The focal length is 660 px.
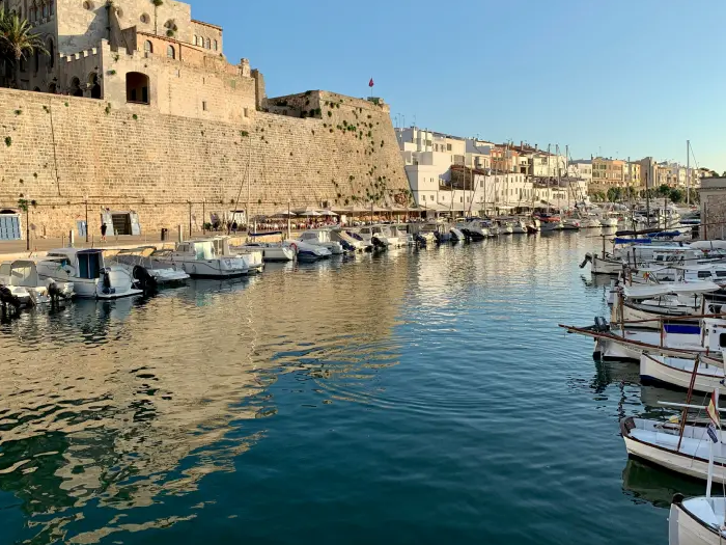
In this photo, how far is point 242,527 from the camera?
6.86m

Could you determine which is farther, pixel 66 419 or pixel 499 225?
pixel 499 225

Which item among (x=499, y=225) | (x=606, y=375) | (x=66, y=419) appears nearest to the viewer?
(x=66, y=419)

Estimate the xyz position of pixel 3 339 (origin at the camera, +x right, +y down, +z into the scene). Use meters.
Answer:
(-8.80, 1.65, 15.85)

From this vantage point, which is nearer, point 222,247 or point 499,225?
point 222,247

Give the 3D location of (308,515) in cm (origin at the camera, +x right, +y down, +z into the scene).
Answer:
(-59, 263, 718)

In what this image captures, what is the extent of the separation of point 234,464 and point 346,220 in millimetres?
42883

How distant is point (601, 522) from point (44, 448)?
23.1 ft

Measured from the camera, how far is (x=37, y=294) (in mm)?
21022

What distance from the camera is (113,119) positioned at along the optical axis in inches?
1432

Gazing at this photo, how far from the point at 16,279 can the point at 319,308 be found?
10.2 meters

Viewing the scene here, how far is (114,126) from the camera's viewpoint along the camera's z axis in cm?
3638

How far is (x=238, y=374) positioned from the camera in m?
12.7

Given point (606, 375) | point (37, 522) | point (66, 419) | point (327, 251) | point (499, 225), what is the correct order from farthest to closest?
point (499, 225) → point (327, 251) → point (606, 375) → point (66, 419) → point (37, 522)

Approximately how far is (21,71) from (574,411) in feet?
136

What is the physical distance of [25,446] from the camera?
8.90m

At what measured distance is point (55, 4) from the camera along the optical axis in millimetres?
38721

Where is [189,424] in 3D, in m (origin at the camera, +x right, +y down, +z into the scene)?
(-2.61, 2.27, 9.83)

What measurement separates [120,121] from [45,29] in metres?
8.92

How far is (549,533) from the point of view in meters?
6.79

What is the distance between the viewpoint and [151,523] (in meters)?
6.88

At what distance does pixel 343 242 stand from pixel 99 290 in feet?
66.7

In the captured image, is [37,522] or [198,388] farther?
[198,388]
